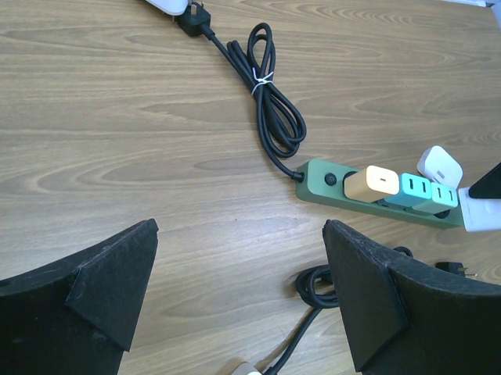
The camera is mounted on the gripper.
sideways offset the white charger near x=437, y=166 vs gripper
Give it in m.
0.279 to the right
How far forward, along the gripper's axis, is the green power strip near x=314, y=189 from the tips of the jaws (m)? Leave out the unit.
0.143
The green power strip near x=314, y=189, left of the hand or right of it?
right
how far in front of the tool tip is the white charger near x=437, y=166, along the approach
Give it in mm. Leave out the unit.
229
